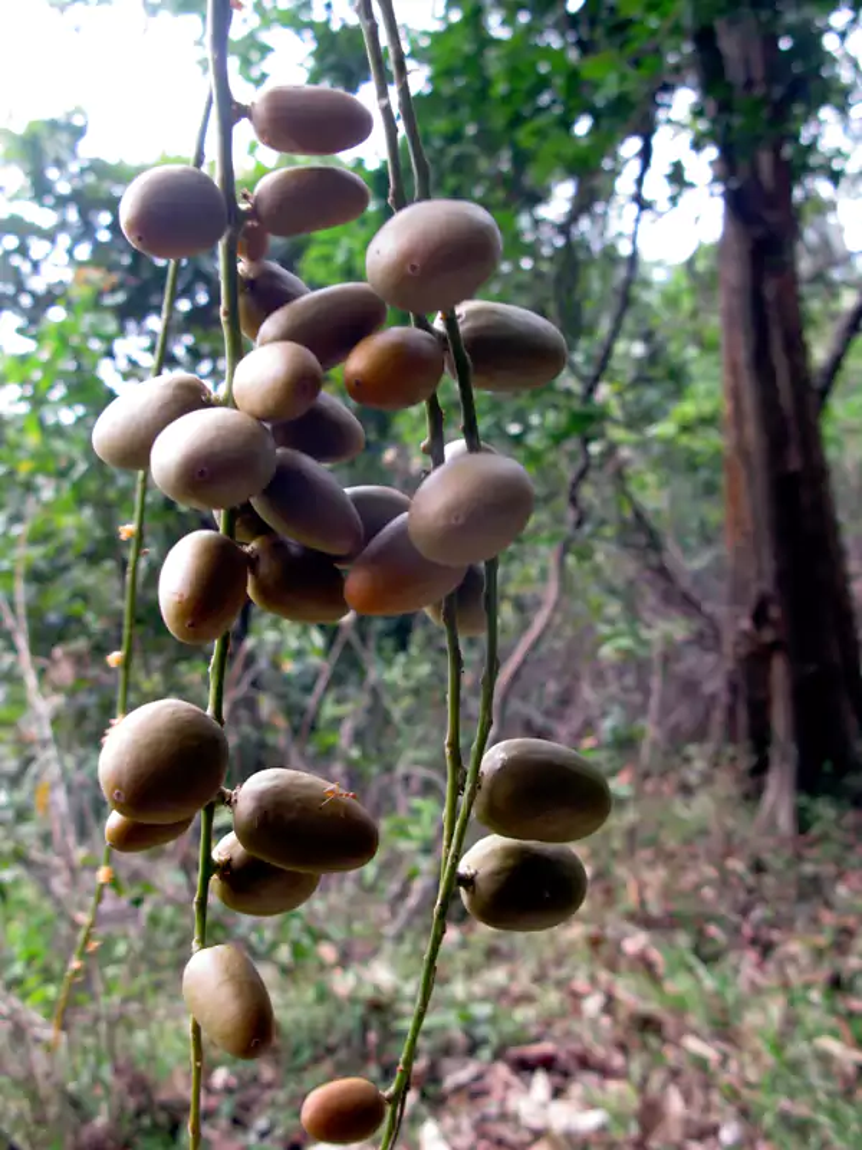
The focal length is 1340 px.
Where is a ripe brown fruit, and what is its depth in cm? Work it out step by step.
Pixel: (433, 255)
Edges: (368, 281), (499, 229)
Span in pixels = √((499 − 368)² + (281 − 229)²) = 141 px
True span ≈ 3.0 cm
Distance from the camera = focal length × true span / span in pixels = 1340 × 3.0 / 141 = 28.5 cm
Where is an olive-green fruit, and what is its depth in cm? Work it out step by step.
Pixel: (302, 822)
Edges: (233, 798), (377, 848)
Span in pixels = √((377 − 233)² + (848 − 798)²) = 152 px
True span ≈ 3.3 cm
Distance from the camera = focal length × true span / span in pixels = 1340 × 3.3 / 152 = 29.1 cm
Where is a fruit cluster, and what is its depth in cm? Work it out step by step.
Pixel: (329, 546)
Edges: (315, 86), (344, 1136)
Span in pixels = √((344 − 315)² + (1136 − 86)²) = 1050 px
True span ≈ 23.2 cm
Distance from the camera = focal length × true span / span in pixels = 1340 × 23.2 / 1050 = 29.6 cm
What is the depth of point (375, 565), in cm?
29.1
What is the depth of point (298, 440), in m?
0.316
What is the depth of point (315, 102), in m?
0.327
